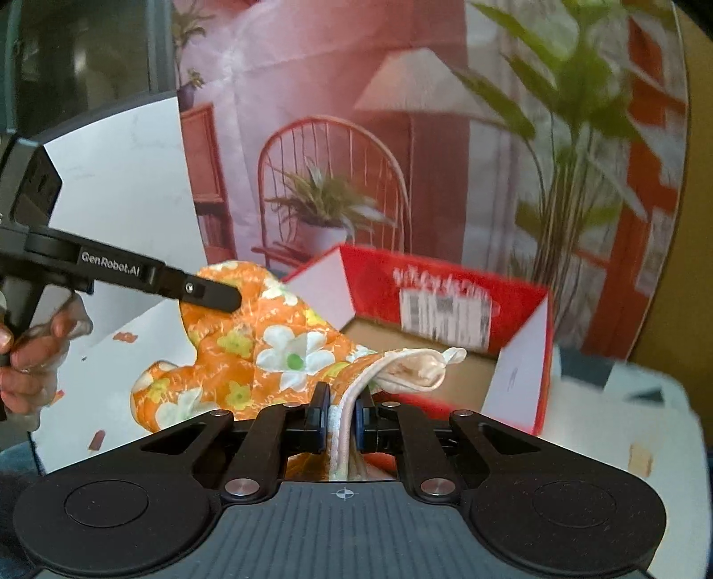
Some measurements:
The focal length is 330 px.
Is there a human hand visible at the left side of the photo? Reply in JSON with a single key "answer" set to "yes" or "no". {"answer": "yes"}
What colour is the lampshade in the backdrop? Off-white, with a pinkish tint
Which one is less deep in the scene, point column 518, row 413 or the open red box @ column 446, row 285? point column 518, row 413
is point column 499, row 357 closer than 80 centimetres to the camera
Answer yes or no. yes
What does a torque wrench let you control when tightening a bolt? How much turning force is applied
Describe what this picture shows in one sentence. A black gripper holds a floral cloth item in front of an open box on a white table, while a hand at the left holds another gripper-like tool touching the cloth, with a printed room scene as the backdrop.
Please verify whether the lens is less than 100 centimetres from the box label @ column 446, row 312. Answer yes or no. yes
